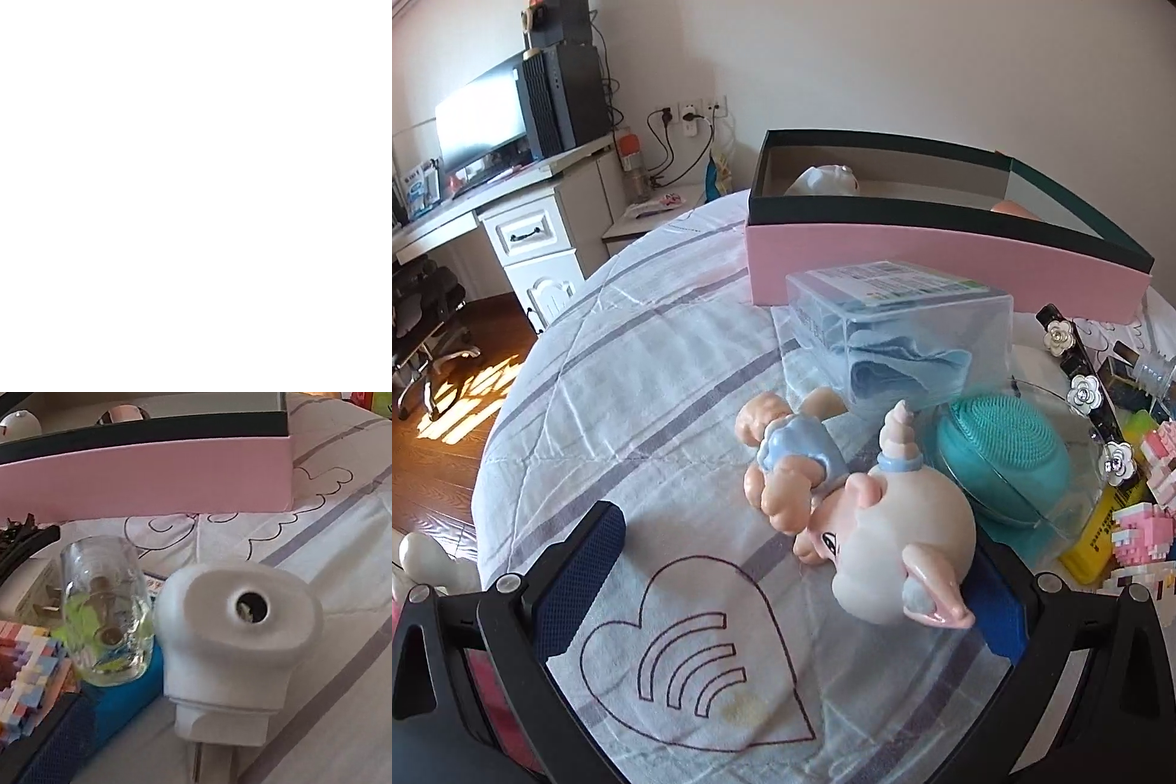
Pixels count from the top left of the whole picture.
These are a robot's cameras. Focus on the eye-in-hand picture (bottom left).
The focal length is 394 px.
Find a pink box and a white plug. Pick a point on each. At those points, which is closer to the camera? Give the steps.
Pink box: pixel (136, 470), depth ≈ 20.2 cm
White plug: pixel (235, 654), depth ≈ 9.7 cm
Compare the depths: 9.7 < 20.2
Closer: white plug
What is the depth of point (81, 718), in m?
0.10
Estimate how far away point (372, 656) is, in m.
0.14
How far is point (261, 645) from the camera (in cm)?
9.8
